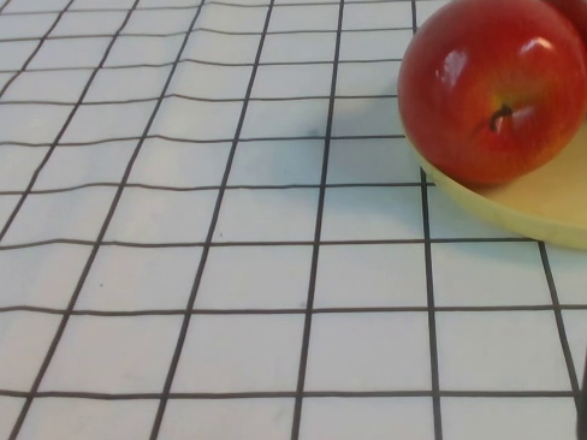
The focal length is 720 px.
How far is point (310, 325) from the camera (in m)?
0.28
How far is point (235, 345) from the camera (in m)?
0.28
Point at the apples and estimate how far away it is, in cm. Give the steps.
Location: (493, 83)
Edges: (431, 163), (555, 9)
Size in pixels = sqrt((555 - 431)^2 + (163 - 9)^2) = 198 px
Physical size ≈ 8.0 cm
Distance = focal length * physical size / size in pixels = 720 * 8.0 / 198 = 29.1 cm
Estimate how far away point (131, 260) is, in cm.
31.8
